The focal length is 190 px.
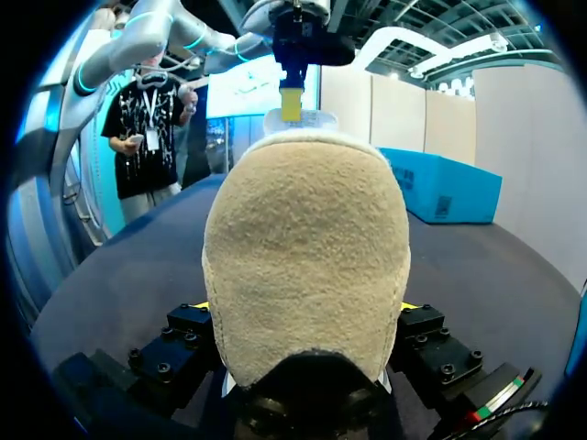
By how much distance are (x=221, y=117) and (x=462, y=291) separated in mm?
1969

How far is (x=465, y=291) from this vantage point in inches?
6.26

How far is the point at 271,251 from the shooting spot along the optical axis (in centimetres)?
5.6

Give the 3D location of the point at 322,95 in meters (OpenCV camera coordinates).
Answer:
(0.154, -1.263, 1.571)

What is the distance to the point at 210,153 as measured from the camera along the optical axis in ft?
6.41

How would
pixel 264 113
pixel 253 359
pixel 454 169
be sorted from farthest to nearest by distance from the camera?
pixel 264 113 → pixel 454 169 → pixel 253 359

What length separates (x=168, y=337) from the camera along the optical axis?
55mm

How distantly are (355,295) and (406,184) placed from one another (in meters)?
0.44

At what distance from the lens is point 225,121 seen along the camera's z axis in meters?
1.82

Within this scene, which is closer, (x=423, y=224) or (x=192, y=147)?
(x=423, y=224)

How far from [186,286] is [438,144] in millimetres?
2618

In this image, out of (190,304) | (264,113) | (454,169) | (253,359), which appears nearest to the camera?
(253,359)

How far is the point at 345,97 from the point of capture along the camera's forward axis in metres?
1.67

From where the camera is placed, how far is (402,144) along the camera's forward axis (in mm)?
2032

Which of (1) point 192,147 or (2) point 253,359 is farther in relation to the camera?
(1) point 192,147

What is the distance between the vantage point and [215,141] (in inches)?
75.08

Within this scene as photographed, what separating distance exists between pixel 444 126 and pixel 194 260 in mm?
2593

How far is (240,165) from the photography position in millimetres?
60

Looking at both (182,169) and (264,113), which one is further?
(182,169)

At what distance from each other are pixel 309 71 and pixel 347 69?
0.49 m

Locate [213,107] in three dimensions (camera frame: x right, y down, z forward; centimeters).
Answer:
(-87.3, -110.2, 140.7)

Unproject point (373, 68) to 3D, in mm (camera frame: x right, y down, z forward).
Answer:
(993, -2324, 2019)

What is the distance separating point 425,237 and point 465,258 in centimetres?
8.3
